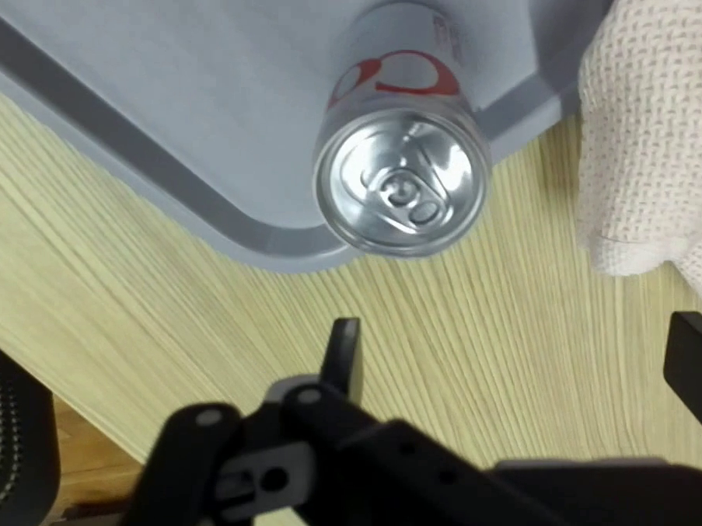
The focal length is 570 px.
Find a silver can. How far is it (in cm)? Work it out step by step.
Location: (404, 165)
Opposite edges: (324, 119), (486, 142)
Apparent size = √((486 - 324)² + (142 - 119)²) = 164 px
Actual size ≈ 4.9 cm
Depth = focal length · actual size / apparent size = 570 · 4.9 / 164 = 17.0 cm
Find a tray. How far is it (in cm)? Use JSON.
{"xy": [179, 86], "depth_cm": 25.9}
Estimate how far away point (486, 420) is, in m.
0.443
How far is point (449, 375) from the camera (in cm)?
40.6
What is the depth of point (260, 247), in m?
0.307
